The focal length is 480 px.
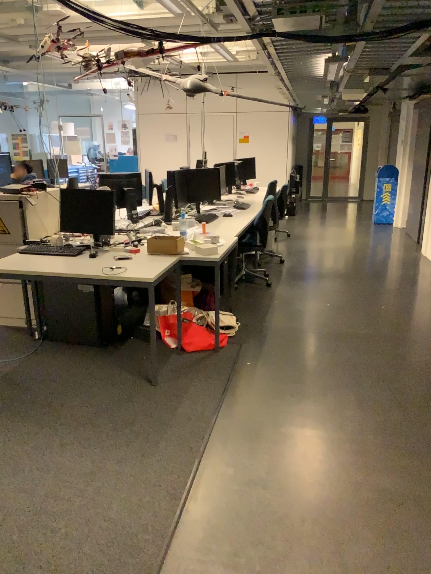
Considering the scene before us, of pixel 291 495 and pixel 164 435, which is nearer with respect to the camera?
pixel 291 495

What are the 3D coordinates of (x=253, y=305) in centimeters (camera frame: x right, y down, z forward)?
(38, 23, 463)

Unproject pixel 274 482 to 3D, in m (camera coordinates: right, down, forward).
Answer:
(0.27, 0.93, 2.20)

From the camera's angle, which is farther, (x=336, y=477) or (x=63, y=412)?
(x=63, y=412)

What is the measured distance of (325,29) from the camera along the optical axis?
111 inches

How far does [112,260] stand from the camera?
3.28 metres

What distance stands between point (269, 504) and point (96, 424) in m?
1.09

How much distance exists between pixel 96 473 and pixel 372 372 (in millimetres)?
1924

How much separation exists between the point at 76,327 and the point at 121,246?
71 centimetres

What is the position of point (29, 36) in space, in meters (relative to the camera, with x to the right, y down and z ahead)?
(-1.55, -2.05, 4.01)

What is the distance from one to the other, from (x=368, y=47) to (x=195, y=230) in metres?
1.90

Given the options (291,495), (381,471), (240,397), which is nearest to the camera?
(291,495)

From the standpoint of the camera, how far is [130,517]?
199cm

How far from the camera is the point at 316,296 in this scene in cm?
487

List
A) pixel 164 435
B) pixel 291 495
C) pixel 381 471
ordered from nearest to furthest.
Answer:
pixel 291 495 → pixel 381 471 → pixel 164 435

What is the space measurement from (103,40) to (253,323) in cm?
248

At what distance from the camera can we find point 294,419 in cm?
270

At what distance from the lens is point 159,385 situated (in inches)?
122

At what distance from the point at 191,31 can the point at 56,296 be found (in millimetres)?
2115

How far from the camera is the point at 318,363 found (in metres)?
3.40

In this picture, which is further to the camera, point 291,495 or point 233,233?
point 233,233

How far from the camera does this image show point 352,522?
6.46 ft

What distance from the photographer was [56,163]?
4.33m
